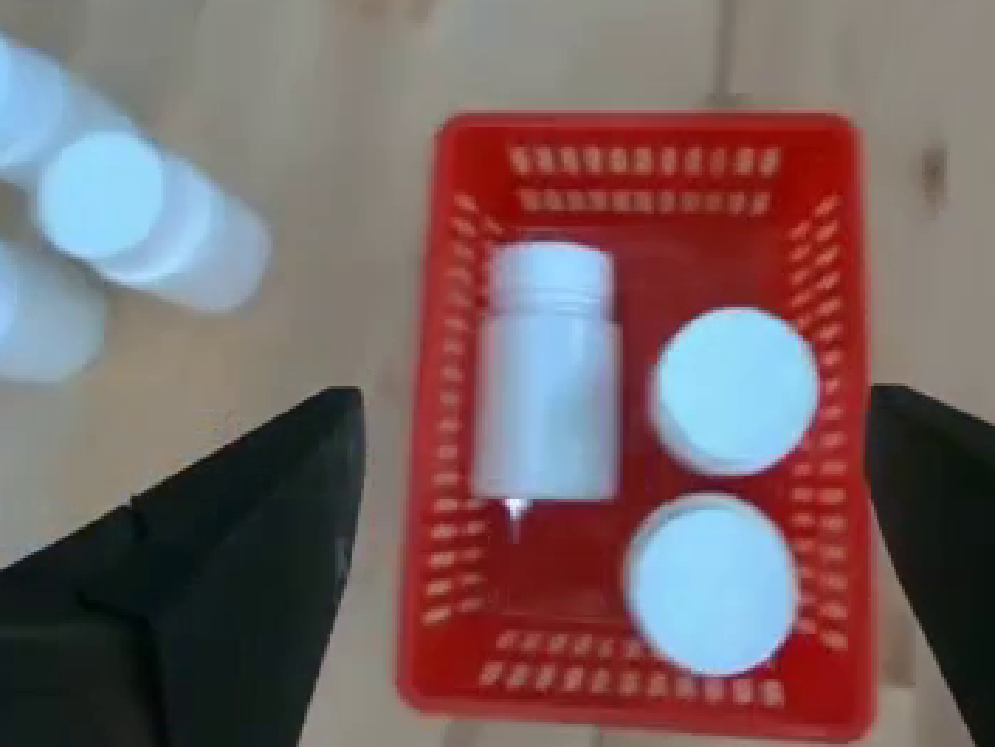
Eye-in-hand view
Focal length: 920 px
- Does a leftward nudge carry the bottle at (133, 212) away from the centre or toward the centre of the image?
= away from the centre
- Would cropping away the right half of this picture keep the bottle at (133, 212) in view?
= yes
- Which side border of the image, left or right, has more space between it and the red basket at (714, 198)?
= left
